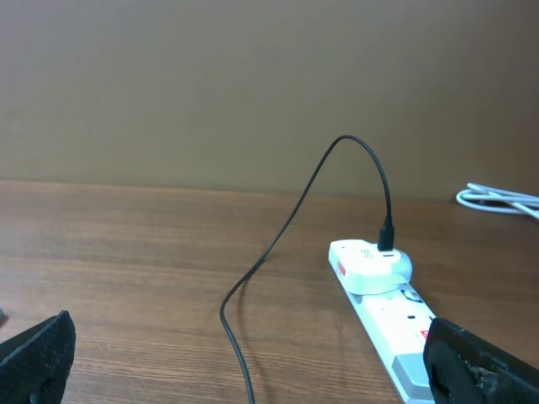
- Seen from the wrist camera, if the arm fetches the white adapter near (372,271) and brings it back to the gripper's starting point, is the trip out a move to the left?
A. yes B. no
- B. no
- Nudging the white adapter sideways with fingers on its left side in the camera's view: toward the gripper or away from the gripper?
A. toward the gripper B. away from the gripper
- B. away from the gripper
